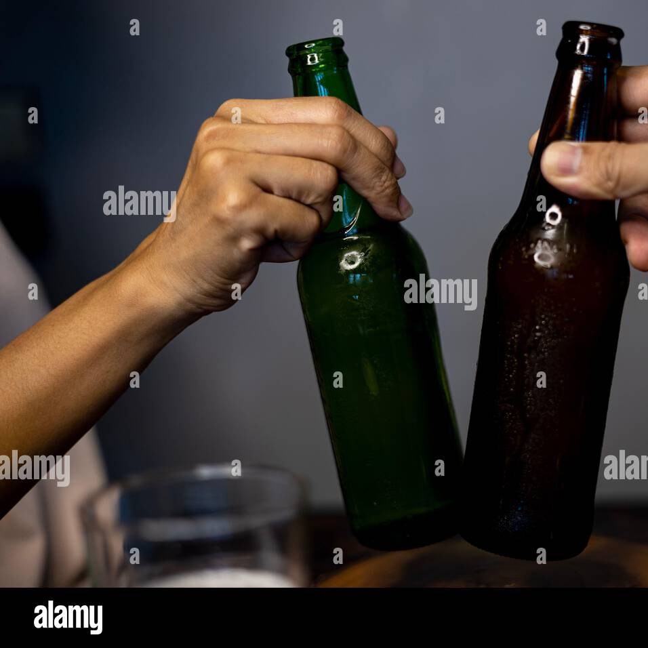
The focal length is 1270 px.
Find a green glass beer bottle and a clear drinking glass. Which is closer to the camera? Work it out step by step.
Green glass beer bottle: pixel (377, 352), depth ≈ 55.8 cm
Clear drinking glass: pixel (199, 530), depth ≈ 46.4 cm
Depths: 46.4 < 55.8
Closer to the camera: clear drinking glass
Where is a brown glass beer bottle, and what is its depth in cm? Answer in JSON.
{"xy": [548, 335], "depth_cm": 51.9}
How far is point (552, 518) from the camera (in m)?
0.52
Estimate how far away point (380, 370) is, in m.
0.56
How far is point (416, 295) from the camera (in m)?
0.56
